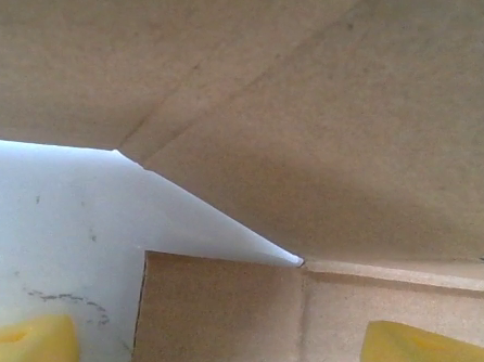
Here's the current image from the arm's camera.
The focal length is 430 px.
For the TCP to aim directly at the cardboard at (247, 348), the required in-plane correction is 0.3 in to the right and 0.5 in down.
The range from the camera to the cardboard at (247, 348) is 4.3 in.
